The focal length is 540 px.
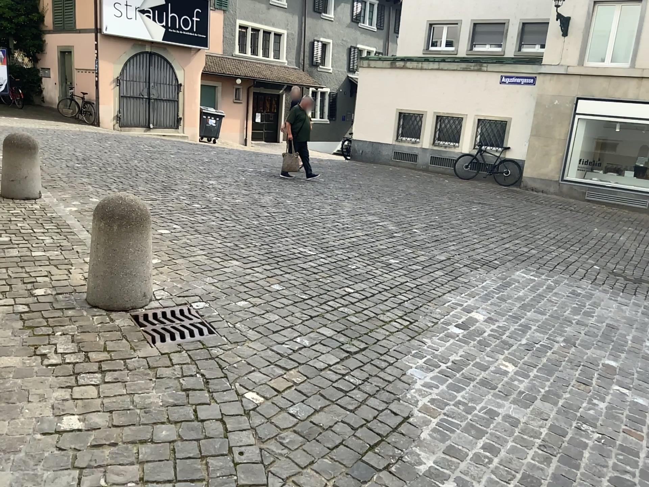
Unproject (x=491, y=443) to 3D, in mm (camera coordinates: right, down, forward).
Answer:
(801, 928, 2514)

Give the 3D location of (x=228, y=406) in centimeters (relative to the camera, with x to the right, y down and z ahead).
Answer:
(-41, 73, 244)

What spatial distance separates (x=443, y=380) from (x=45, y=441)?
2.01 m

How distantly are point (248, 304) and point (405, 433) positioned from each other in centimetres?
159

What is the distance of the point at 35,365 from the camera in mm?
2561

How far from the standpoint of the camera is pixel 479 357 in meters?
3.47

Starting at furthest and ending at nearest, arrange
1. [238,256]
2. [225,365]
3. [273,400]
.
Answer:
[238,256], [225,365], [273,400]

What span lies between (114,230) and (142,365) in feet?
3.12

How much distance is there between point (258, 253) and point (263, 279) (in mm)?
714

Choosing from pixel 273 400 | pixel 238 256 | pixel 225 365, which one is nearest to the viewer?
pixel 273 400

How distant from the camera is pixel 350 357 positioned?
3.14 meters

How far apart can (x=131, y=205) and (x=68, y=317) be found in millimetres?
745

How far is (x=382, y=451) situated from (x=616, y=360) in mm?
2459

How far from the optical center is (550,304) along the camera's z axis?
4.98 metres

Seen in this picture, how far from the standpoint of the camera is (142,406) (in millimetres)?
2342

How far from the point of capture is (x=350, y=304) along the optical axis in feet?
13.3

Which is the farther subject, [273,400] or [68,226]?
[68,226]

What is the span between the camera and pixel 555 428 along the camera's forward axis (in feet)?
9.03

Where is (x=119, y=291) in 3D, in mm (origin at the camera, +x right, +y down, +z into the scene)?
(-1233, 295, 3338)

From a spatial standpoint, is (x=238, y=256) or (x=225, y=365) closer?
(x=225, y=365)

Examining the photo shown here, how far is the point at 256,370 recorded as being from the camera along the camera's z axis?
2.80m

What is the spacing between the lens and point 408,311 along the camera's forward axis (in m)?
4.09
